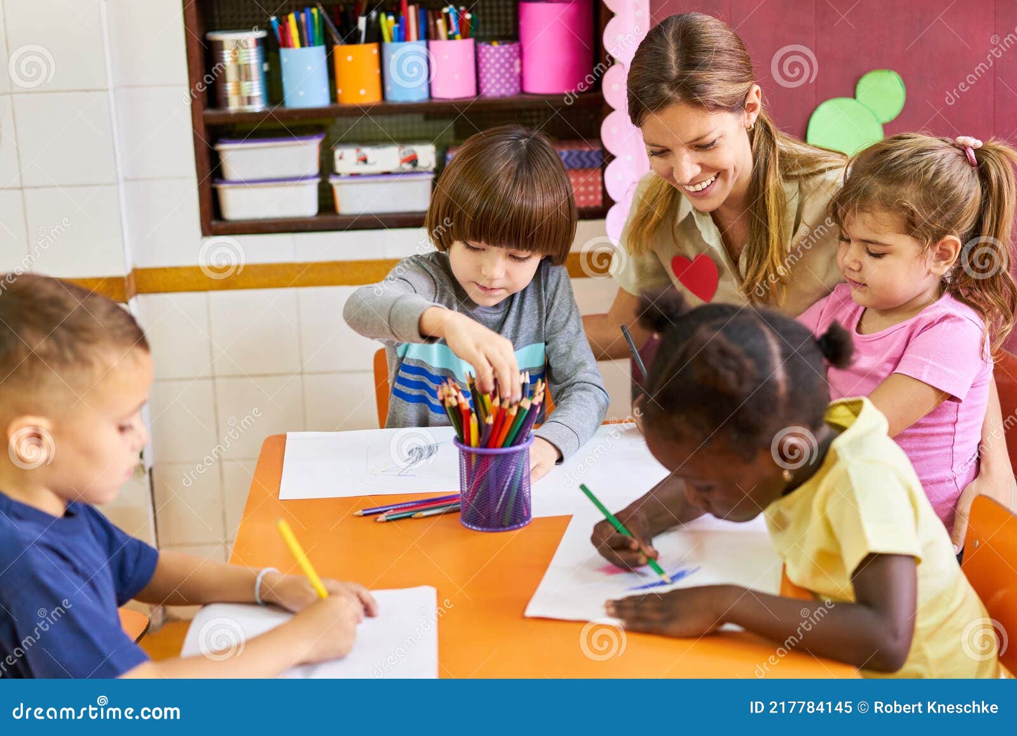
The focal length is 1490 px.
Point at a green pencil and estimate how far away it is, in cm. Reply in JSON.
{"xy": [623, 530], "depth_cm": 157.2}
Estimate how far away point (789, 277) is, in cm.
203.8
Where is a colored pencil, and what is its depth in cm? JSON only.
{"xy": [401, 505], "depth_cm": 172.7}
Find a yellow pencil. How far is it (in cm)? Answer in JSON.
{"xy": [301, 558], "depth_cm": 134.1}
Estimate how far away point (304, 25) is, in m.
2.829
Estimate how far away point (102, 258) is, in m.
2.814
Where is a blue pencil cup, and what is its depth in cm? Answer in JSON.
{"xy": [304, 76], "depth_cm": 286.4}
